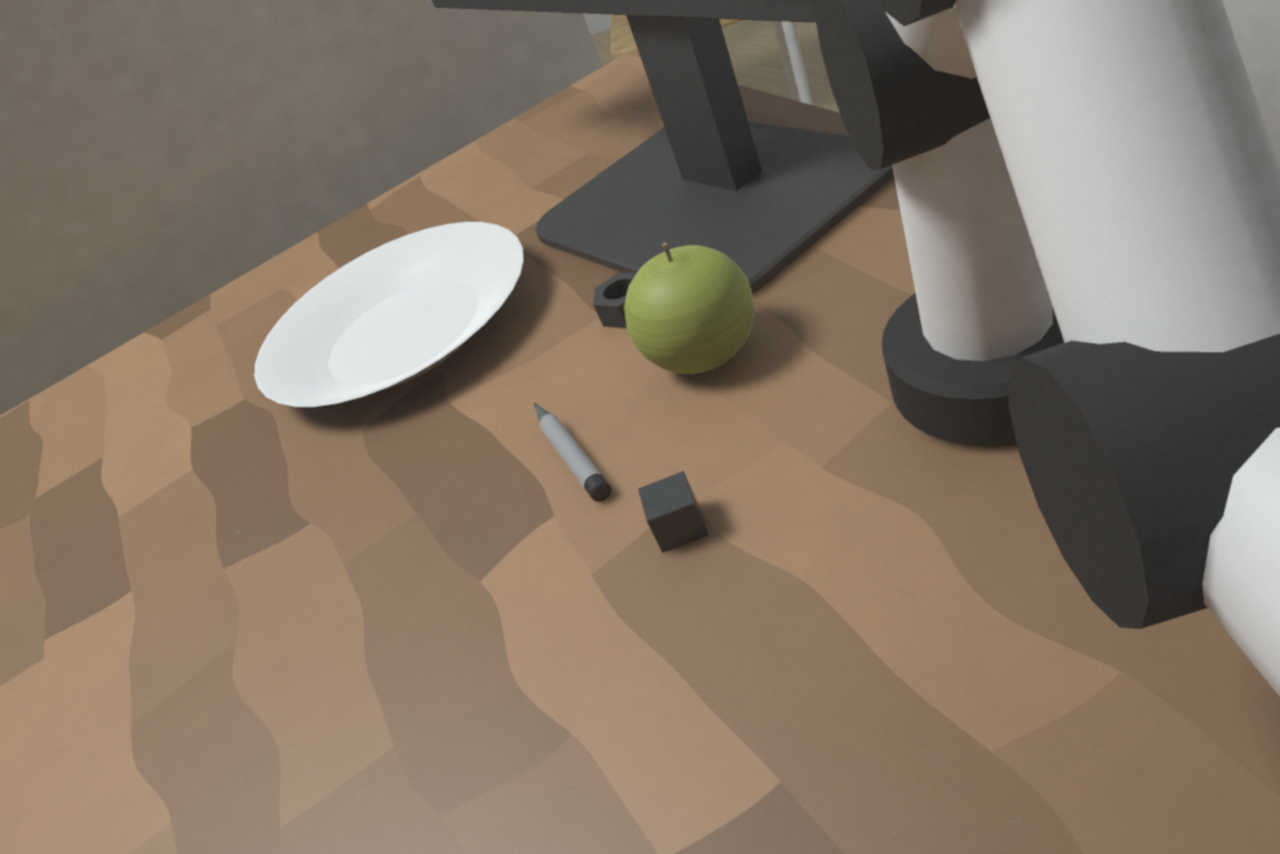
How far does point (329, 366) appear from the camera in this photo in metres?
0.644

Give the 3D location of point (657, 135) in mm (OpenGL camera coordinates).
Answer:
(13, 224, -725)

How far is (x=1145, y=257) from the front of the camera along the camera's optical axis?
0.205 metres

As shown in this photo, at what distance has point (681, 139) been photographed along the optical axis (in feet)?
2.058

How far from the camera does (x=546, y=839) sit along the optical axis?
1.110 feet

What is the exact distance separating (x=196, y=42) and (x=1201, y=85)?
839 mm

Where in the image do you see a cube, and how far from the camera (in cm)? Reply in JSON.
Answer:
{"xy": [672, 512], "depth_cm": 40.6}

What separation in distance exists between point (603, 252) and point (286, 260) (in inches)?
13.71

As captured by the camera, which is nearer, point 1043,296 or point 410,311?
point 1043,296

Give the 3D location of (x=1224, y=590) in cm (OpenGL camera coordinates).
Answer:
(12.0, -3.3, -19.4)

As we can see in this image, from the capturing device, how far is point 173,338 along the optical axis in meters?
0.779

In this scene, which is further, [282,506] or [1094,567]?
[282,506]

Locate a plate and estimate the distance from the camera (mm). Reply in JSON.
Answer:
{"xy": [389, 314], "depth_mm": 671}

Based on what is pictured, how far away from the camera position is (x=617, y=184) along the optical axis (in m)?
0.686

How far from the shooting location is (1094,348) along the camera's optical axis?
215mm

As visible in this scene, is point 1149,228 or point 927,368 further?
point 927,368

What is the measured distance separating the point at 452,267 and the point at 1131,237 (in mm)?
539

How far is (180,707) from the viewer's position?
453mm

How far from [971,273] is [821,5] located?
0.373 ft
